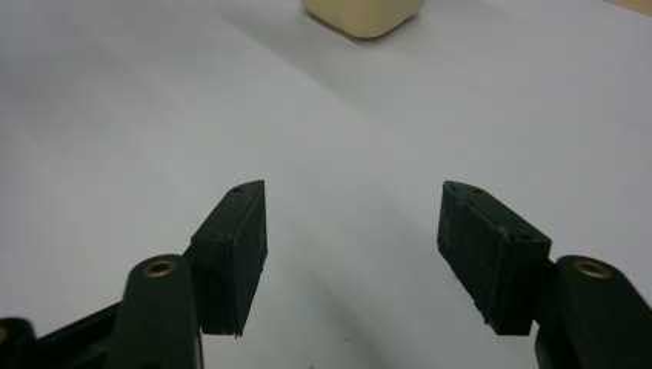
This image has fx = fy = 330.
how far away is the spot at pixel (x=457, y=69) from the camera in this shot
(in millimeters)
235
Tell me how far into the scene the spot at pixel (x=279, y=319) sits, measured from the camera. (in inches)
5.5
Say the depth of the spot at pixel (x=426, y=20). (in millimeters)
270
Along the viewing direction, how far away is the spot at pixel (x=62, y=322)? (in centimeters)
13.9
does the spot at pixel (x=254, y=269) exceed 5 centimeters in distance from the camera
Yes.
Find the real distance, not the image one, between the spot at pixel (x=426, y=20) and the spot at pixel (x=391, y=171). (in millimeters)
159
